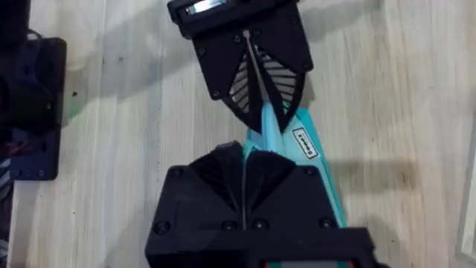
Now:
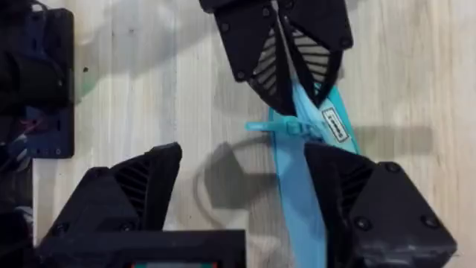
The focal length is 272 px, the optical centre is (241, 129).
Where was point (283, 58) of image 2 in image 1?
[254, 79]
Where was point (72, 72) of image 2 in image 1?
[61, 96]
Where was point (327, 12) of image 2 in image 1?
[292, 43]
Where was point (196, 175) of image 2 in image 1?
hidden
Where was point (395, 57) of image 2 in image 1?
[360, 84]
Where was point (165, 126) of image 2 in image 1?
[149, 148]
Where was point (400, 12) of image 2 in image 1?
[362, 45]
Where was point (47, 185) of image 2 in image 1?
[27, 208]
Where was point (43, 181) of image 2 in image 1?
[23, 203]
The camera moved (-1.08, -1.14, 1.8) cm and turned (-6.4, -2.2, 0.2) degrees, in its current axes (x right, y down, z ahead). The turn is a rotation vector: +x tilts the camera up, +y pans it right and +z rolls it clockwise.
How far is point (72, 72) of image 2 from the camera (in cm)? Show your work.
In image 1: (61, 96)
Lens distortion: small
Without the rotation = (61, 96) rotated by (6.4, 2.2, -0.2) degrees = (72, 66)
Disparity in y = 66 - 72 = -6 px, too small to triangulate
Depth by eye ≈ 36.5 cm
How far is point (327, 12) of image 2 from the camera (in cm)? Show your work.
In image 1: (292, 43)
Lens distortion: small
Without the rotation = (292, 43) rotated by (6.4, 2.2, -0.2) degrees = (305, 7)
Disparity in x = 305 - 327 = -22 px
Pixels from centre = 305 - 241 = 64 px
Depth = (focal length * move right - pixels from centre * move ahead) / disparity = (272 * (-1.08) - 64 * 1.8) / (-22) = (-293.76 - 115.2) / (-22) = -408.96 / (-22) = 18.6 cm
